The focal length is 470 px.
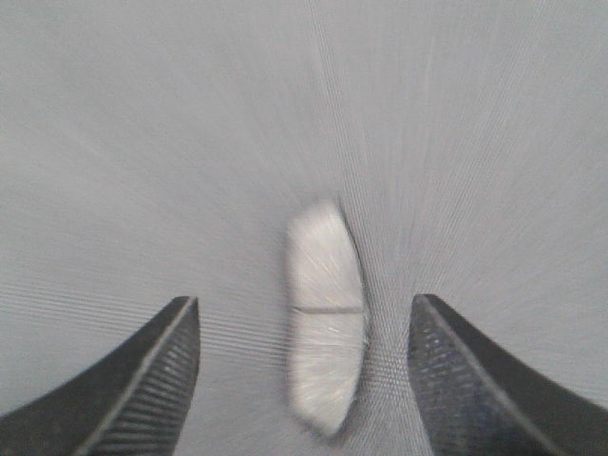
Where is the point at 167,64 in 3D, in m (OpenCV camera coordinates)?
(-0.081, -0.089, 0.282)

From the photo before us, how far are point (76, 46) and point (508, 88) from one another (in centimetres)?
25.6

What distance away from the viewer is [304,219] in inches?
9.95

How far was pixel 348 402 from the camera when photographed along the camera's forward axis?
229mm

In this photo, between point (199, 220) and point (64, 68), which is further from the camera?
point (64, 68)

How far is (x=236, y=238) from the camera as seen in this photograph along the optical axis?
257 mm

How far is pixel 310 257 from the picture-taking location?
24.8 centimetres

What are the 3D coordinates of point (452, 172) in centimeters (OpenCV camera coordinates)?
(7.8, -2.1, 24.6)

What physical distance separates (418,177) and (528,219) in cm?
5.8

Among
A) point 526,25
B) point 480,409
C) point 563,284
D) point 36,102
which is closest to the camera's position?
point 480,409

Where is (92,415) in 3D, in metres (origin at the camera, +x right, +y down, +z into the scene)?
(-0.030, 0.029, 0.067)

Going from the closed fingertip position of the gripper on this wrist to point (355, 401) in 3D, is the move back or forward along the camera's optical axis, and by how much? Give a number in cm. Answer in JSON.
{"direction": "forward", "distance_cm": 11.2}

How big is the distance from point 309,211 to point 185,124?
90 mm

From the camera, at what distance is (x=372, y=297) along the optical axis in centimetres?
23.9

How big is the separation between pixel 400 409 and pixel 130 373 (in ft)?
0.595

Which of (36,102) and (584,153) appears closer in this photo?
(584,153)

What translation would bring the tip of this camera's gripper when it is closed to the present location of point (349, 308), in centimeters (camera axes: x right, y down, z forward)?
(2.3, 1.8, 11.4)

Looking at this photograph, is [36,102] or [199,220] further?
[36,102]

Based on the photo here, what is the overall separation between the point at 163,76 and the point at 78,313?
0.475ft

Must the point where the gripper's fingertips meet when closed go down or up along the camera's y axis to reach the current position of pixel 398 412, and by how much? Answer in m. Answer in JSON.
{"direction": "down", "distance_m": 0.067}

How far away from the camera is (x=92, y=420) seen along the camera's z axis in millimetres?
65

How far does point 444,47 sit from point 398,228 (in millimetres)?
104

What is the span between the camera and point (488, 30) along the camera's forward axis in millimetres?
258

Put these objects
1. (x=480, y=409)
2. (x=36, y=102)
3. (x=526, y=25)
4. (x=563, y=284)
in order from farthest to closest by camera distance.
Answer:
(x=36, y=102) → (x=526, y=25) → (x=563, y=284) → (x=480, y=409)

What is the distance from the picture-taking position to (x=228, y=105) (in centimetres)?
27.2

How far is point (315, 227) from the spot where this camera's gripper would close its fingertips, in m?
0.132

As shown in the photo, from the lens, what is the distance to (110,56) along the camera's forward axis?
0.289 meters
